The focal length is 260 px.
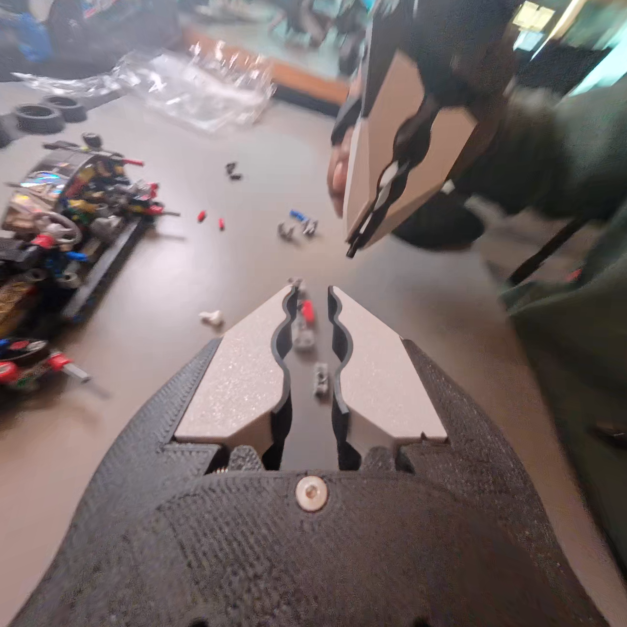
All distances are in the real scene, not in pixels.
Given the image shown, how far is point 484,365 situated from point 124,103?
59.5 centimetres

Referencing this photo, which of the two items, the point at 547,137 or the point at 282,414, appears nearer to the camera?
the point at 282,414

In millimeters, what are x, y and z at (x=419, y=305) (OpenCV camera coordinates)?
(108, -9, 270)

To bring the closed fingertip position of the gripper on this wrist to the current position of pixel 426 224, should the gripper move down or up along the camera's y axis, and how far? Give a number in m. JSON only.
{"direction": "up", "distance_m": 0.101}

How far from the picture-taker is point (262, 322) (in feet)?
0.339

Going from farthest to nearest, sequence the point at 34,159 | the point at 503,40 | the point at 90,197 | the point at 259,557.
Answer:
the point at 34,159 > the point at 90,197 > the point at 503,40 > the point at 259,557

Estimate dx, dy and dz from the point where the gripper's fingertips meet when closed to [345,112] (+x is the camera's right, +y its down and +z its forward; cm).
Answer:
(2.0, -11.2, 1.3)

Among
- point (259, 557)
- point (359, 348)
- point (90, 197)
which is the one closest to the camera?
point (259, 557)

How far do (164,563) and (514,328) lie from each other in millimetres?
338

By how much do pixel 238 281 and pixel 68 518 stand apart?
0.174 m

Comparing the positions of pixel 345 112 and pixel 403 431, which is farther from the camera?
pixel 345 112

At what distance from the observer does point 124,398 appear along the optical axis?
0.520 ft

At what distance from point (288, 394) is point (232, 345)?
29mm

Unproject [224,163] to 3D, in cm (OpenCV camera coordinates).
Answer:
(-12.1, -20.5, 35.9)

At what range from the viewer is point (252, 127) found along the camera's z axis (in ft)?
1.501

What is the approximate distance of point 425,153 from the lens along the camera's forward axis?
153 mm

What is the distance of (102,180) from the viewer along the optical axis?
0.787 feet

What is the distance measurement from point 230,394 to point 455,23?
0.221m

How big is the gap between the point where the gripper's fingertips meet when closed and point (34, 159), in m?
0.344

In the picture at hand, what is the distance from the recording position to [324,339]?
217 millimetres

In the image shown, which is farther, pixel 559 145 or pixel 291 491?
pixel 559 145

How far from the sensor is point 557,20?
347.1 cm

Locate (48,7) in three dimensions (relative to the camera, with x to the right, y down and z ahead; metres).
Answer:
(-0.353, -0.408, 0.351)

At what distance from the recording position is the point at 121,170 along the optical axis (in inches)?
8.76

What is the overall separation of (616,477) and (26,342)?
1.203 feet

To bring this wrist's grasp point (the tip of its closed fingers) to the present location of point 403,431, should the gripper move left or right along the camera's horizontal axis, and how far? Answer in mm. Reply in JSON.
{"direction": "right", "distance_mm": 22}

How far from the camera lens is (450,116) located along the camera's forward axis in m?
0.154
